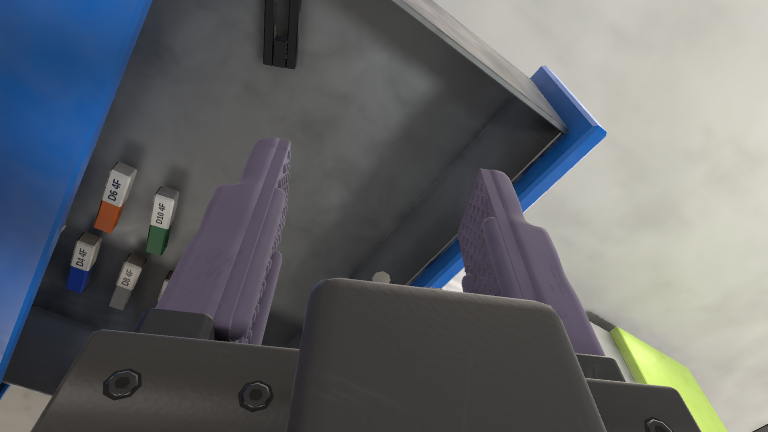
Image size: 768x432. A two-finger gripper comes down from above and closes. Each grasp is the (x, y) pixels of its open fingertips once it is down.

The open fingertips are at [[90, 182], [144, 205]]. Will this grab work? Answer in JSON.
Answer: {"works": true}

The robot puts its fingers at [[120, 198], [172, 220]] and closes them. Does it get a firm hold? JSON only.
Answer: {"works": false, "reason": "finger_hits_object"}

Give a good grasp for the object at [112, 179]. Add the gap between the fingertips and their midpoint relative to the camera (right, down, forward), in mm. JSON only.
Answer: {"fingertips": [[97, 187], [137, 203]], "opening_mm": 43, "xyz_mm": [-303, -23, 534]}

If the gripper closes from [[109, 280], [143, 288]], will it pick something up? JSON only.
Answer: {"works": true}

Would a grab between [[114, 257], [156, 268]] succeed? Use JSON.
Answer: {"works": true}

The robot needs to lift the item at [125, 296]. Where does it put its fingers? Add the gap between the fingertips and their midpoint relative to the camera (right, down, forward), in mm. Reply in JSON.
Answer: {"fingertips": [[111, 272], [146, 285]], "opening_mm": 43, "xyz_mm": [-331, 82, 610]}

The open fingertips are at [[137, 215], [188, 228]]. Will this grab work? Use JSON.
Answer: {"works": true}

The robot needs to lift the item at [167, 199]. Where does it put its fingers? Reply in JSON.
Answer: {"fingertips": [[144, 212], [182, 224]]}

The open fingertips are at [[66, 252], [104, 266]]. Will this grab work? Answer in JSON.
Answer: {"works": true}

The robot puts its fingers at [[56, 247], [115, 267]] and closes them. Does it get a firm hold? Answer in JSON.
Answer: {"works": true}

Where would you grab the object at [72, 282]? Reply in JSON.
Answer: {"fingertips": [[66, 253], [104, 266]]}

